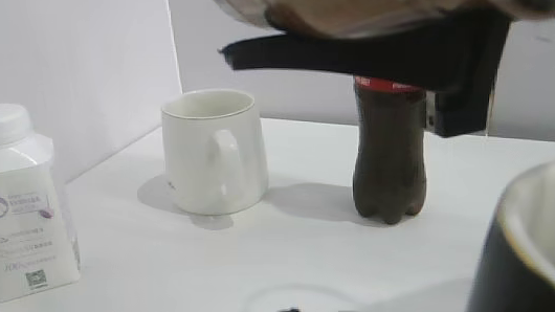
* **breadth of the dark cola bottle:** 2.1 inches
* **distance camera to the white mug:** 16.2 inches
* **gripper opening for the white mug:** 3.3 inches
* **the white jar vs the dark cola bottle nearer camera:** the white jar
